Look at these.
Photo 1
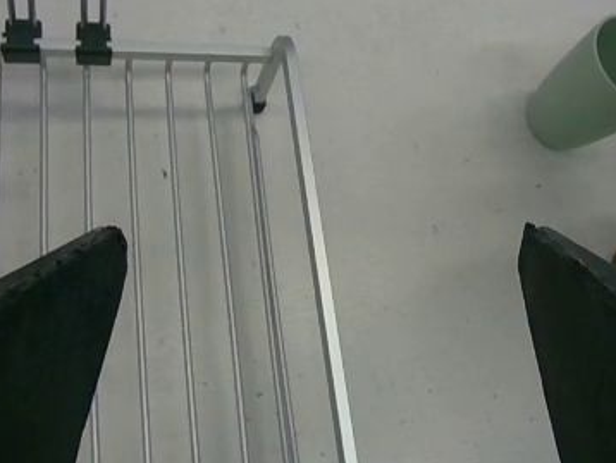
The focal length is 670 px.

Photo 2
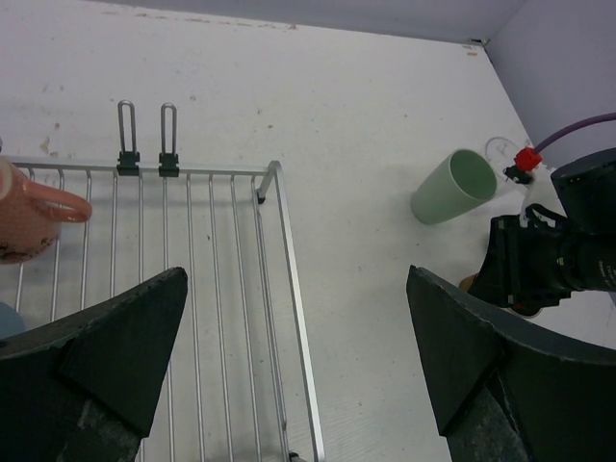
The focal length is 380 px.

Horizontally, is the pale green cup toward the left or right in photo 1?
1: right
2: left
1

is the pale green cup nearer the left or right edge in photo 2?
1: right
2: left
1

